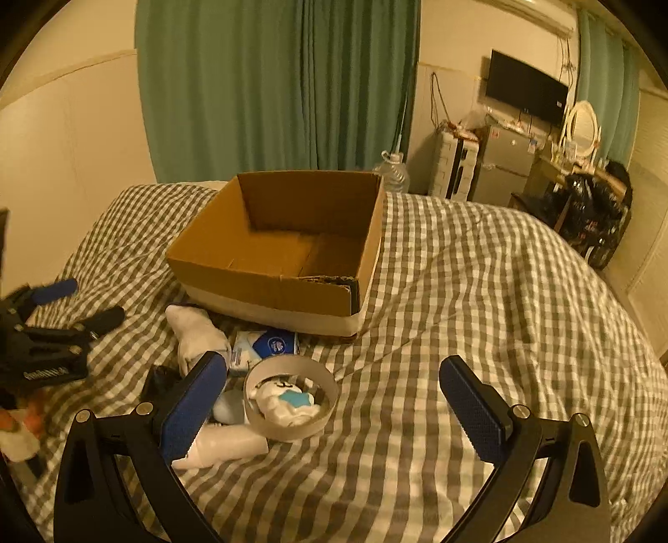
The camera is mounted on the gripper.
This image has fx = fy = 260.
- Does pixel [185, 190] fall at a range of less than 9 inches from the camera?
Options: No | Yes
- No
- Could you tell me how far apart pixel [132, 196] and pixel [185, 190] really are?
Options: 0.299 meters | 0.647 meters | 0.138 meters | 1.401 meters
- 0.138 meters
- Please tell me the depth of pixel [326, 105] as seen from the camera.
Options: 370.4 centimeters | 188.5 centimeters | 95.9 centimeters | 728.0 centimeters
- 188.5 centimeters
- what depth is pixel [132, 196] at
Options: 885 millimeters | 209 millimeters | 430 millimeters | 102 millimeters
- 430 millimeters
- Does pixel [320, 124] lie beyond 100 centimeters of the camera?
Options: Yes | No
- Yes
